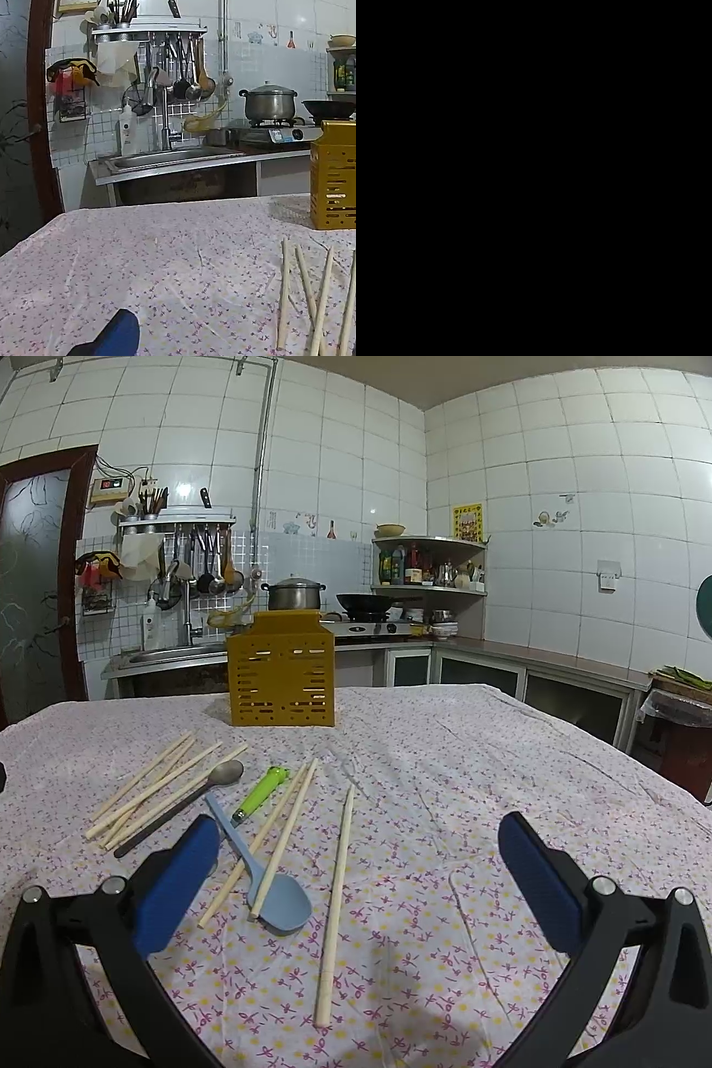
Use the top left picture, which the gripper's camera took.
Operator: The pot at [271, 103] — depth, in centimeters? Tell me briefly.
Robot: Looks like 141 cm.
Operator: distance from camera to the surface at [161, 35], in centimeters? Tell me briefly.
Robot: That's 151 cm.
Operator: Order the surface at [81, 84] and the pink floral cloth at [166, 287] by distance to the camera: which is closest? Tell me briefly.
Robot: The pink floral cloth at [166, 287] is closer.
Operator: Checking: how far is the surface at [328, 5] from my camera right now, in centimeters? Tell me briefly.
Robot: I'd say 187 cm.
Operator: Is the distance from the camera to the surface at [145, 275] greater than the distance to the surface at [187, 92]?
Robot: no
